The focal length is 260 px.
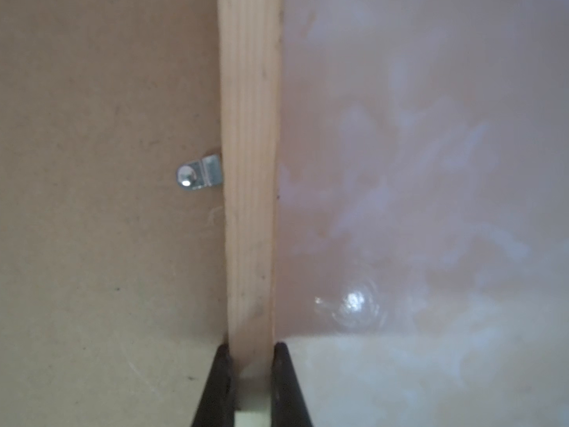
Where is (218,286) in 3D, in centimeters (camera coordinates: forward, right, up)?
(9.5, -2.5, -2.6)

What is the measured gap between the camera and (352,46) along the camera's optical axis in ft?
0.245

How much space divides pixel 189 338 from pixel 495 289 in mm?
111

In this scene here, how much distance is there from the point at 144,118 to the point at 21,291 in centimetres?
8.9

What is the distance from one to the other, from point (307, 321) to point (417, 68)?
0.083 metres

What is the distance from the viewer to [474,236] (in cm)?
9.2

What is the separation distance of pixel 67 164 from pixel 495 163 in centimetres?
13.5

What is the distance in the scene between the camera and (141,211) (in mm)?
86

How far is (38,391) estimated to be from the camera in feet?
0.364

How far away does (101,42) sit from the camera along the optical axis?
0.232ft

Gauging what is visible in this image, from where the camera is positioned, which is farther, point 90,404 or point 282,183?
point 90,404

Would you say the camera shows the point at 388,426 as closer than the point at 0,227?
No

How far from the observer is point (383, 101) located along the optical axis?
79 millimetres

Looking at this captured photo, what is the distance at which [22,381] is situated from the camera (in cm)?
10.9

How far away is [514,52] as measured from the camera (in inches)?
3.03

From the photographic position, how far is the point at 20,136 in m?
0.077

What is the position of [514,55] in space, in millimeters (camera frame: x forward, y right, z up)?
(77, 59, 39)

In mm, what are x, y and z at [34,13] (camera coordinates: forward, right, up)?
(68, -74, 56)

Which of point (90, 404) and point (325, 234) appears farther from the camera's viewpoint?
point (90, 404)

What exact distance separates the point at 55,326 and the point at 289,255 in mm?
104
